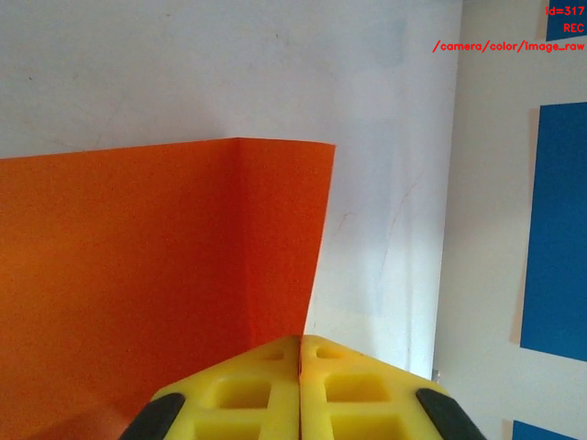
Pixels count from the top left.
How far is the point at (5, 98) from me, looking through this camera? 8.5 cm
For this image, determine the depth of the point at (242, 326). 15.6 cm
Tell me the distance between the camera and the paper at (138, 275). 11.5 cm
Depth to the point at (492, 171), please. 63.4 cm
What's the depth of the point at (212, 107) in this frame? 14.2 cm
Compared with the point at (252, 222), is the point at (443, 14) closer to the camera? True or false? False
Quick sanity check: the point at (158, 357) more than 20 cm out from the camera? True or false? False
